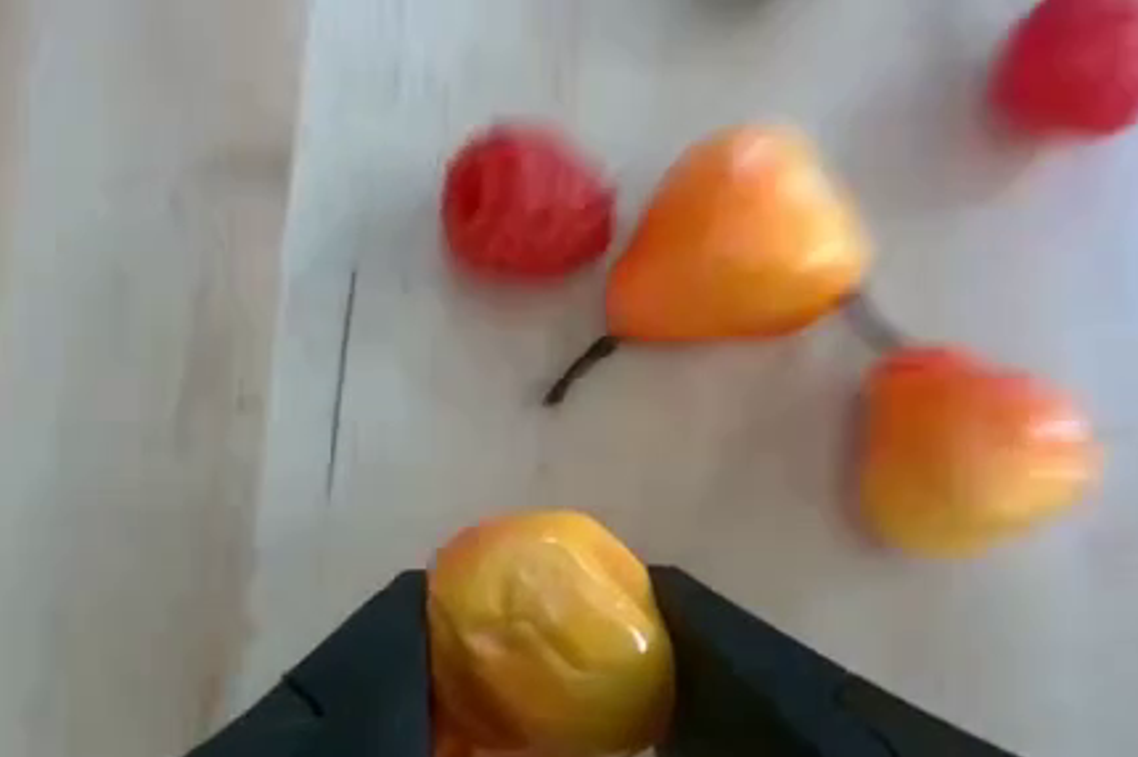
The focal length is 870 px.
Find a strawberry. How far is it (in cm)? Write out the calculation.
Pixel: (527, 197)
Endpoints: (443, 202), (612, 202)
Size in pixels = 612 − 443 = 169 px
True size ≈ 2.5 cm
Distance = focal length × true size / size in pixels = 870 × 2.5 / 169 = 12.9 cm
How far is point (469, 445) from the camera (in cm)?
13.8
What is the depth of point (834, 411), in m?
0.144
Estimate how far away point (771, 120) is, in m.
0.148
